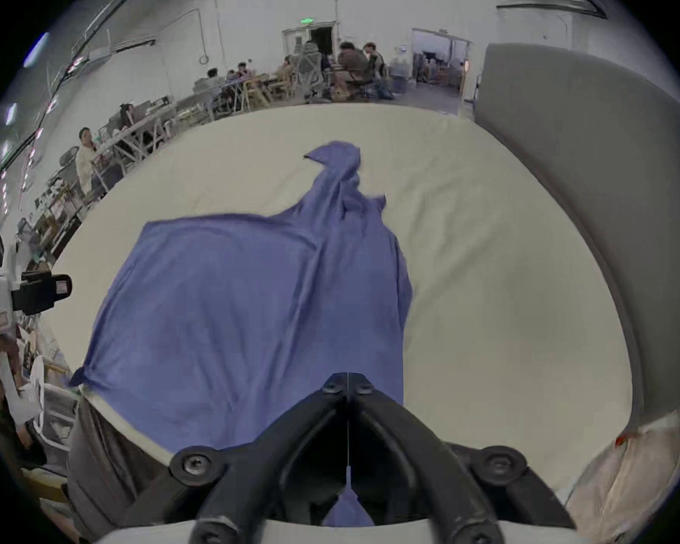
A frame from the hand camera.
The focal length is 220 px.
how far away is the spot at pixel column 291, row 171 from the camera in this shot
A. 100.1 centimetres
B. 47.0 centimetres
B. 47.0 centimetres
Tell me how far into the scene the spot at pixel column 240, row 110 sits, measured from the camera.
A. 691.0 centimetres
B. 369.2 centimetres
B. 369.2 centimetres
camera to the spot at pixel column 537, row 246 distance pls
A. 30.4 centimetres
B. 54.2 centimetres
A. 30.4 centimetres
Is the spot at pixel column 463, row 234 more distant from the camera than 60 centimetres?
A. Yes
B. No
B. No
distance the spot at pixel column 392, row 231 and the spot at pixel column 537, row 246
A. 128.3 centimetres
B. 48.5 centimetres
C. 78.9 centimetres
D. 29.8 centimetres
D. 29.8 centimetres
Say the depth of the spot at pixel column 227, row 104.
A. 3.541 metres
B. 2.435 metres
A. 3.541 metres
